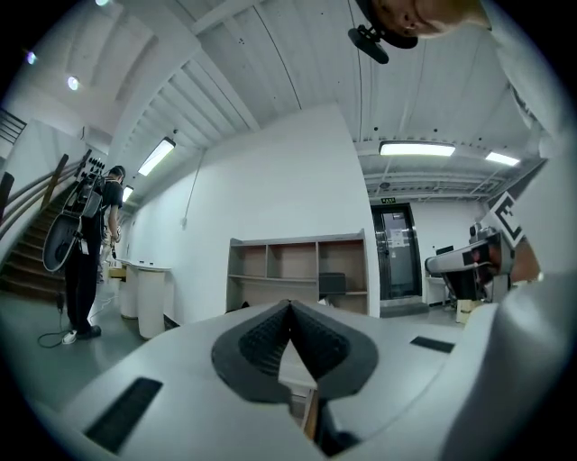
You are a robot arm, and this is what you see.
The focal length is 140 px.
Input: Along the viewing direction, how far away is pixel column 262, row 273?
Output: 1.0 m
Input: am i right that pixel column 397, row 212 is further from camera than pixel column 279, row 123
Output: Yes
Input: What depth does the camera see pixel column 267, row 150 at?
Output: 1.3 m
Input: distance from camera to pixel column 177, row 176?
Output: 2.1 m
